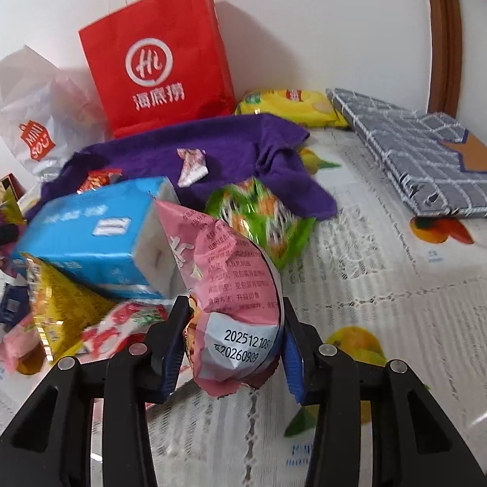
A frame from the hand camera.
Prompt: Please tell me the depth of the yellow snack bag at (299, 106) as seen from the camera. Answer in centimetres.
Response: 34.6 centimetres, roughly.

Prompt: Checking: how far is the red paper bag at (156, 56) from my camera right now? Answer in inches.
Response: Estimated at 11.2 inches.

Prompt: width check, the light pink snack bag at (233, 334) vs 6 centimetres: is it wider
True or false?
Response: False

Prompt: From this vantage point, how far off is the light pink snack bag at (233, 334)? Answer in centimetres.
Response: It's 8.2 centimetres away.

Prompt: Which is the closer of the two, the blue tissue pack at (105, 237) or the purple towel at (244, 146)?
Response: Should be the blue tissue pack.

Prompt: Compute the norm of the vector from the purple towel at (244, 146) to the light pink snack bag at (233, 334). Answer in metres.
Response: Best guess: 0.284 metres.

